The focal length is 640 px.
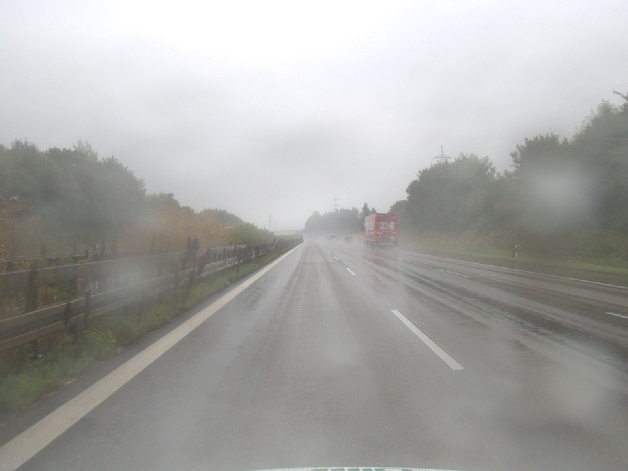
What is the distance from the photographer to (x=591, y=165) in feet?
140

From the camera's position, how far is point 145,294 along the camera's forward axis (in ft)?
32.4

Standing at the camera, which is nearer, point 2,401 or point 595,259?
point 2,401

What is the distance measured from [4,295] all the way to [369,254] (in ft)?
207

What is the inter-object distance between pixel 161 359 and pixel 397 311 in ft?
20.0

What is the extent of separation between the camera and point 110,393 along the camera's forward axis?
628 cm

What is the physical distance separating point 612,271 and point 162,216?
21.1 meters

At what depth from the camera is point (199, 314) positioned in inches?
488

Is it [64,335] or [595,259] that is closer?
[64,335]

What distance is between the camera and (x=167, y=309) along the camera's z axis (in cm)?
1171

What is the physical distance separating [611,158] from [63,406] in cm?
4235

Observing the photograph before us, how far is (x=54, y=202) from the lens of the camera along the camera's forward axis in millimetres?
73235

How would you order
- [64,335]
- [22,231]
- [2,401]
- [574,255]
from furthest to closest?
[574,255] → [22,231] → [64,335] → [2,401]

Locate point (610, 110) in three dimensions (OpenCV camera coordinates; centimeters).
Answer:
(2125, -855, 4522)

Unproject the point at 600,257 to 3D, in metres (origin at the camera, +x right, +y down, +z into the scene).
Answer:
(16.68, 1.23, 36.73)

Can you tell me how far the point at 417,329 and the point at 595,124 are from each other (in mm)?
39174

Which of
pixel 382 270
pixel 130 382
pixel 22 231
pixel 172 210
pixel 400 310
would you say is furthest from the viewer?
pixel 382 270

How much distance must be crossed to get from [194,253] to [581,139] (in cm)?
3740

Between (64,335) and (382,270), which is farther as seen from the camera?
(382,270)

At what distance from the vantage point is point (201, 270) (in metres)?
15.5

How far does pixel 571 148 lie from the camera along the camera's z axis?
46.2 metres

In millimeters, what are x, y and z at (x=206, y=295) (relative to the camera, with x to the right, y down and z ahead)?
(-2605, 1385, 15449)

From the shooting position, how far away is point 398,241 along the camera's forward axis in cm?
7005
